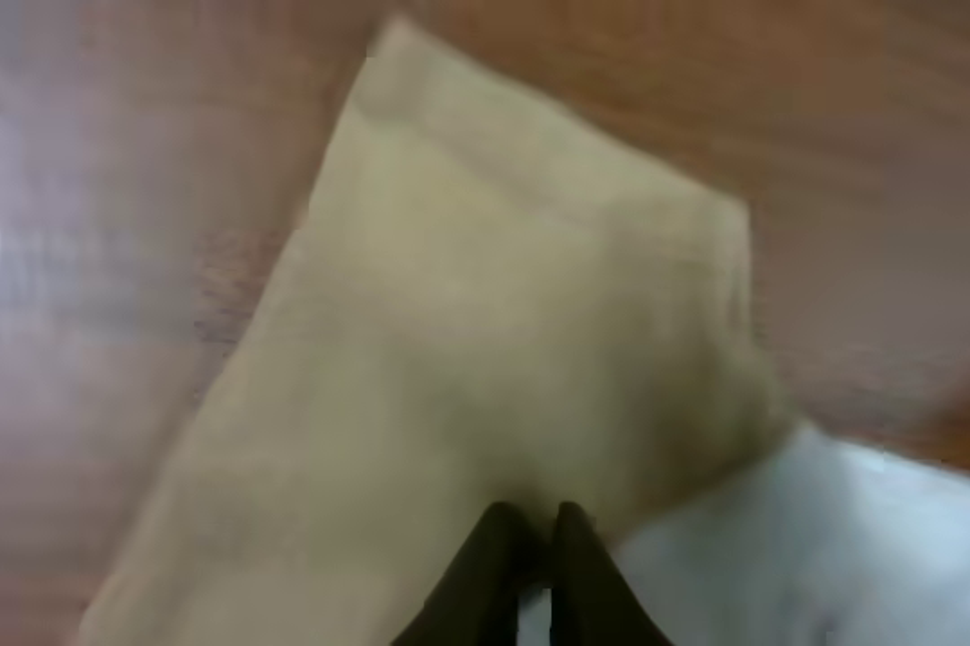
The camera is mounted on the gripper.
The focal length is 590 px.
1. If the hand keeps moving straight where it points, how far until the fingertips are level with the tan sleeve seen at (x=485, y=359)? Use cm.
~2.5 cm
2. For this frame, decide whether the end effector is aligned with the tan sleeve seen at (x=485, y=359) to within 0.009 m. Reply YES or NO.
NO
